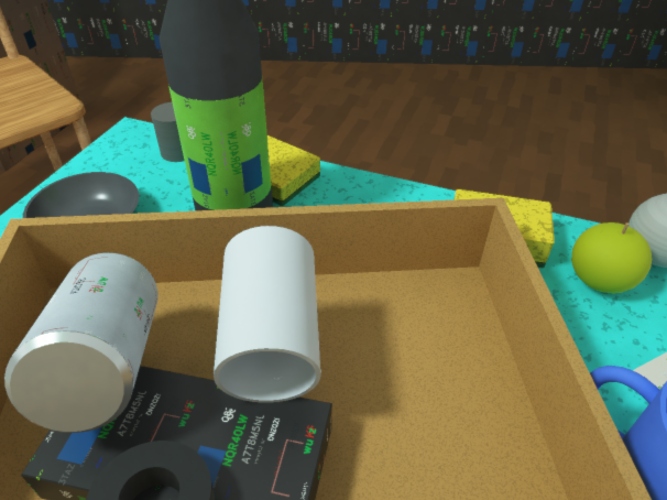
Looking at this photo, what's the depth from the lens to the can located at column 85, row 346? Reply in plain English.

From where the picture was taken, the can located at column 85, row 346 is about 11.5 inches away.

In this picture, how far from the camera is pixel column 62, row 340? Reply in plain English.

The z-distance from the camera to pixel column 62, row 340 is 11.3 inches.

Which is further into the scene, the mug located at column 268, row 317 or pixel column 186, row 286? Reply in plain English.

Between the mug located at column 268, row 317 and pixel column 186, row 286, the one lying at greater depth is pixel column 186, row 286.

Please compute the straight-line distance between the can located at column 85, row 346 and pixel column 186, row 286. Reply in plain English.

The distance of the can located at column 85, row 346 from pixel column 186, row 286 is about 7.5 inches.

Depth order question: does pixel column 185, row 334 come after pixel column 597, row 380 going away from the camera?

yes

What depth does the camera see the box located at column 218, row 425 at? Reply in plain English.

The z-distance from the camera to the box located at column 218, row 425 is 13.7 inches.

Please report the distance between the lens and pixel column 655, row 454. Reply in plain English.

The depth of pixel column 655, row 454 is 11.8 inches.

